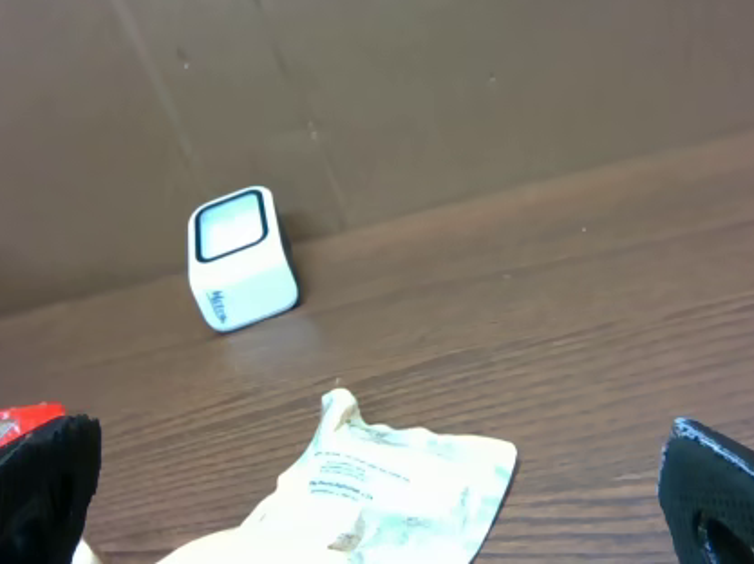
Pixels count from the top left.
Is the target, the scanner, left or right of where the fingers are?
Left
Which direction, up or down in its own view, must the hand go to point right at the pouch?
Down
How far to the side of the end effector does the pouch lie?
Right 0.2 cm
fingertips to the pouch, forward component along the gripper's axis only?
14.3 cm
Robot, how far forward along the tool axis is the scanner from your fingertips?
39.5 cm
